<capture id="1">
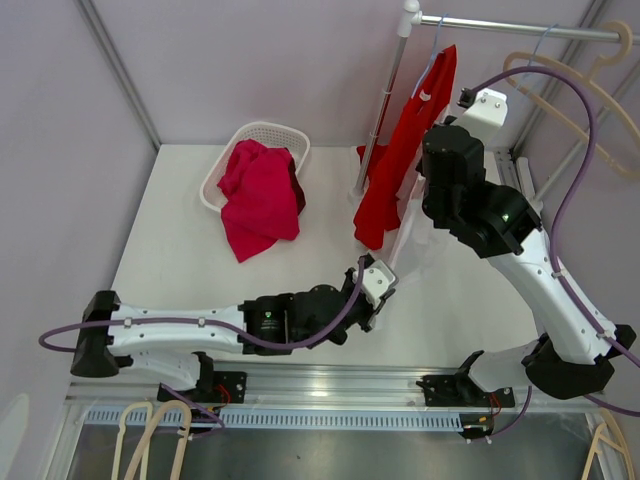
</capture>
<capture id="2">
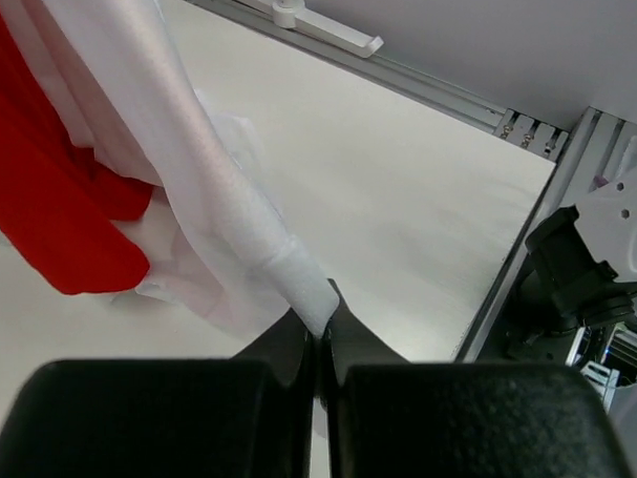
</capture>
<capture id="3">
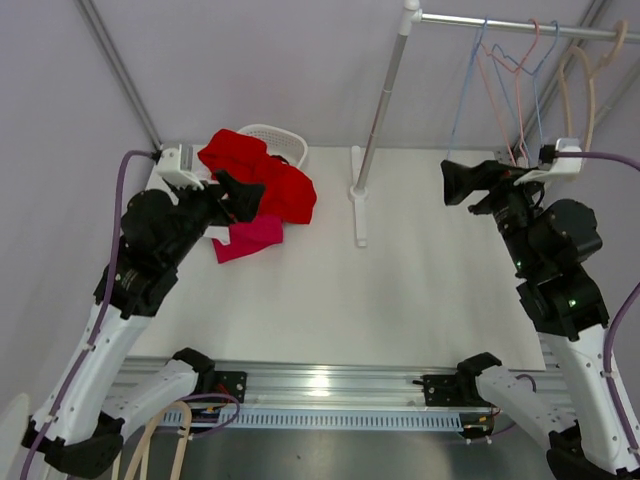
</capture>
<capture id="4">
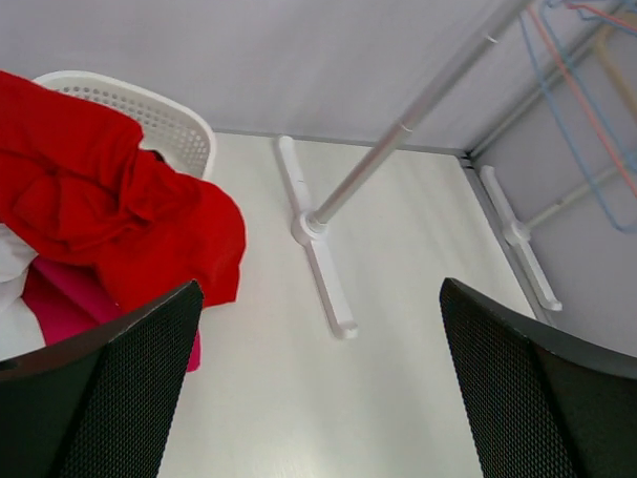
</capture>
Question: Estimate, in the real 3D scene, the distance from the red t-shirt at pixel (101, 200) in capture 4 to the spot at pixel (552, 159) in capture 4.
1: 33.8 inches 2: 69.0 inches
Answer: 1

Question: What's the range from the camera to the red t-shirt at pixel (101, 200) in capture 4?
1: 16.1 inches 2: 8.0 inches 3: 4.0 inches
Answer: 1

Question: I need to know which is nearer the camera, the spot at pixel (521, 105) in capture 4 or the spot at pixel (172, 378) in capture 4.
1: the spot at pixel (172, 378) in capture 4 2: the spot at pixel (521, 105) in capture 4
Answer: 1

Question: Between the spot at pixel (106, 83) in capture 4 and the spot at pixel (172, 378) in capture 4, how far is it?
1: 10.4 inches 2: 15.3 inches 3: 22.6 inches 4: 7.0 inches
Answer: 3

